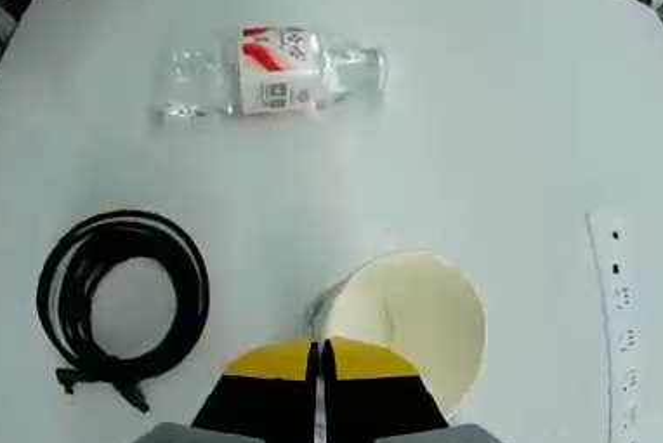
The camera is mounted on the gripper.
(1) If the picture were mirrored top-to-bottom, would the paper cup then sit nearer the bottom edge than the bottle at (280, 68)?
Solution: no
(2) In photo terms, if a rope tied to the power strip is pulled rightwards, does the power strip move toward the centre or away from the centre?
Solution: away from the centre
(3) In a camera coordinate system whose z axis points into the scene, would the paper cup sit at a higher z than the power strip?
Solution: no
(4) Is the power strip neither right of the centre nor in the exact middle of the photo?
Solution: no
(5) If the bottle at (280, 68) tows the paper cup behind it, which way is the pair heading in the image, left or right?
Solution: left
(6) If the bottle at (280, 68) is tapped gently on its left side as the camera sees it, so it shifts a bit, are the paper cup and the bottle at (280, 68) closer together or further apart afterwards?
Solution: closer together
